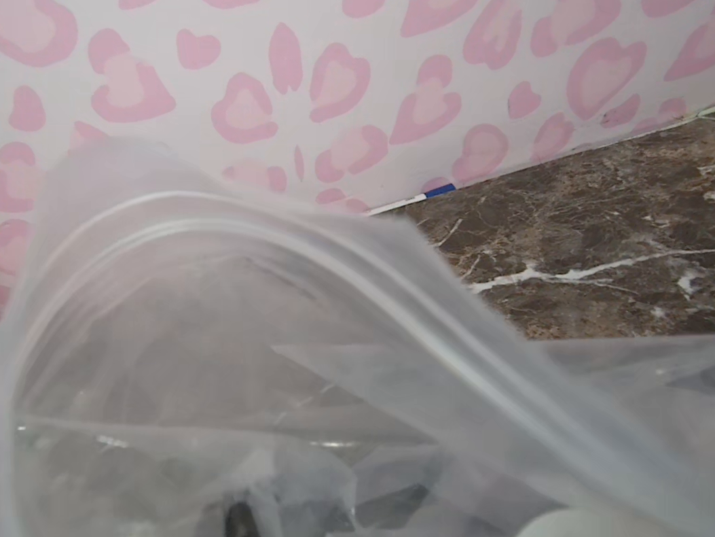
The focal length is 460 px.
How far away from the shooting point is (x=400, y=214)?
49.2 cm

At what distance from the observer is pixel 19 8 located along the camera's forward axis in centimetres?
29.3

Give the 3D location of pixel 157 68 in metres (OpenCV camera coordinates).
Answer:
(-0.170, -0.160, 0.359)

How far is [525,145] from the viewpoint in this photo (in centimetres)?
55.3

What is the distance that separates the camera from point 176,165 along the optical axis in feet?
1.349

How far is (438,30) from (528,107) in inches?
5.33

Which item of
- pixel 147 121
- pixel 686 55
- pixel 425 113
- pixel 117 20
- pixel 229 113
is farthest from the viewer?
pixel 686 55

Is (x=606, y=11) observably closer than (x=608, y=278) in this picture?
No

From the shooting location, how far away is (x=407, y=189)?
533 mm

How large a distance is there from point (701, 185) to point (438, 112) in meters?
0.224

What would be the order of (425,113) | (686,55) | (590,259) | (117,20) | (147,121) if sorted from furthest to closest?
(686,55) > (425,113) > (590,259) > (147,121) > (117,20)

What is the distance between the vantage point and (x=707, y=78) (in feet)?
1.910

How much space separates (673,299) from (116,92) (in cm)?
45.8

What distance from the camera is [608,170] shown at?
0.519m

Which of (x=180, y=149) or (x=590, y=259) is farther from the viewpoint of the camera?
(x=590, y=259)

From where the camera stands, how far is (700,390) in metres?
0.348

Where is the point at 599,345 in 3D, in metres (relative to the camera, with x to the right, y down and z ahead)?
(0.158, 0.050, 0.377)

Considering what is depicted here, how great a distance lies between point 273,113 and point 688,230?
1.151 feet

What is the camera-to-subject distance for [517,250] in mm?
447

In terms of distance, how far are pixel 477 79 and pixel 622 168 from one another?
159mm

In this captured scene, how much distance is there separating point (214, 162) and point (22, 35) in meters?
0.189

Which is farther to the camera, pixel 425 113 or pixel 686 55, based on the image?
pixel 686 55

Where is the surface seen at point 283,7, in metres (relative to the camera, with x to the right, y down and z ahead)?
(-0.063, -0.202, 0.374)
